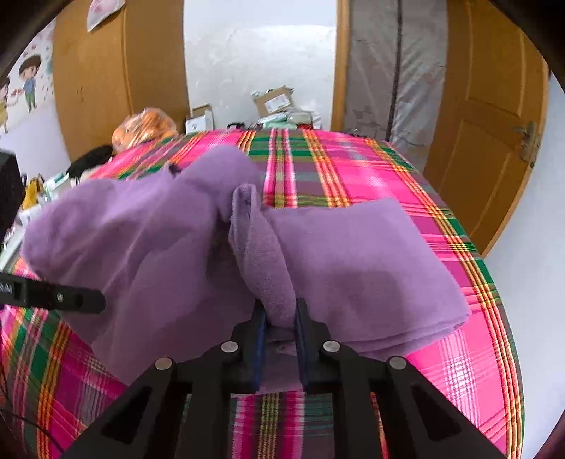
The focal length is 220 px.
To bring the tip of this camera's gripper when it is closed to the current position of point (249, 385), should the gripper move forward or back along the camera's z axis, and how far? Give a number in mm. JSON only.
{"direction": "back", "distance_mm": 61}

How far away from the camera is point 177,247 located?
13.0 cm

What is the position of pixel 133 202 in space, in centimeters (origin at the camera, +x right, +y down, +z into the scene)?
(-18.5, -5.7, 22.3)

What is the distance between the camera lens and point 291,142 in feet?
1.34

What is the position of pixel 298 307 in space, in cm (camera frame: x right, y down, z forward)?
(1.0, 3.2, 11.2)

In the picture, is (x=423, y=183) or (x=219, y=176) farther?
(x=423, y=183)

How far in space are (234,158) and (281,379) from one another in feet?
0.53

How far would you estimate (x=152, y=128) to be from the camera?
636 mm

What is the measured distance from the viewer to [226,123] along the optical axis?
125.6 centimetres

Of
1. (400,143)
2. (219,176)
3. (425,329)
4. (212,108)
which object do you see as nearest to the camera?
(425,329)

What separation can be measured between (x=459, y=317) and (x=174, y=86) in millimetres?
1556

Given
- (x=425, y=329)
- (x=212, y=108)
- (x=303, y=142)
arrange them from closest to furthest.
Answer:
(x=425, y=329)
(x=303, y=142)
(x=212, y=108)

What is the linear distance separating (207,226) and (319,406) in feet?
0.45

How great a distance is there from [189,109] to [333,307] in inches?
62.62

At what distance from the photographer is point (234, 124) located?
3.998 feet

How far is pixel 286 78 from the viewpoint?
1003mm

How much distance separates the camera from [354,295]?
0.469 feet

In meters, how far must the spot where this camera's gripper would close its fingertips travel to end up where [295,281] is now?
0.03

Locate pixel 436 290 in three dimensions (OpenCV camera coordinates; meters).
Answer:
(0.123, 0.033, 0.135)

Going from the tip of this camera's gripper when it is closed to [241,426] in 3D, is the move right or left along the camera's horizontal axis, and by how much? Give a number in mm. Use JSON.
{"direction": "left", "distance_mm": 24}

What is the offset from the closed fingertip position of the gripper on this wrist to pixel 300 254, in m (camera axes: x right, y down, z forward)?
(0.015, -0.031, 0.041)

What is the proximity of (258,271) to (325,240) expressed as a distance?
82mm

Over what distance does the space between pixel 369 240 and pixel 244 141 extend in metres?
0.36

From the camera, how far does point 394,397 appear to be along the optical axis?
52 millimetres

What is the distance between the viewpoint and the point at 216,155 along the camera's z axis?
6.15 inches

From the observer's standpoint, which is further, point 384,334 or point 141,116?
point 141,116

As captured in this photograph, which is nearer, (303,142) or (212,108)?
(303,142)
